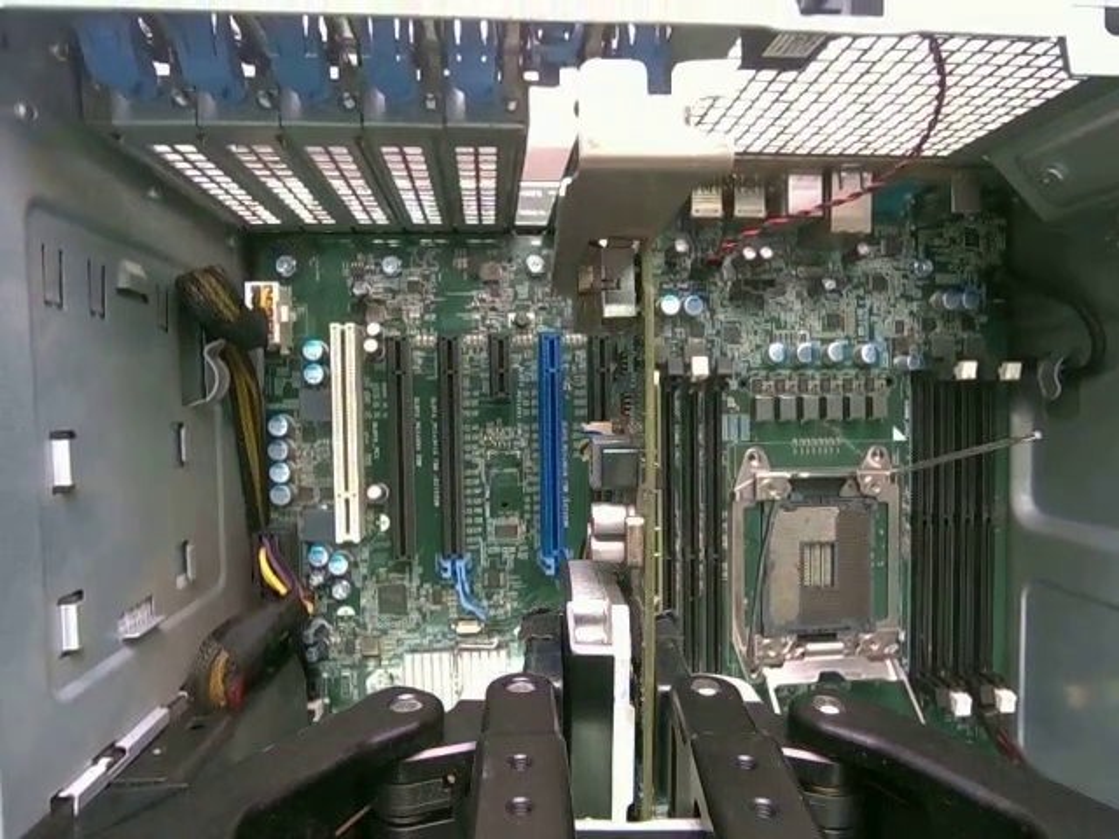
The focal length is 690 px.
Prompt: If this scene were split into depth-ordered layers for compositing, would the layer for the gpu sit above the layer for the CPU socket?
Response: yes

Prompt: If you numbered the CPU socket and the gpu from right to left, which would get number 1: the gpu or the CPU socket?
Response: the CPU socket

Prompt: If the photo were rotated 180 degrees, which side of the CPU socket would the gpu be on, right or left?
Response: right

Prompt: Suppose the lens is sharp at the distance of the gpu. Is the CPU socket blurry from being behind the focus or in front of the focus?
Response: behind the focus

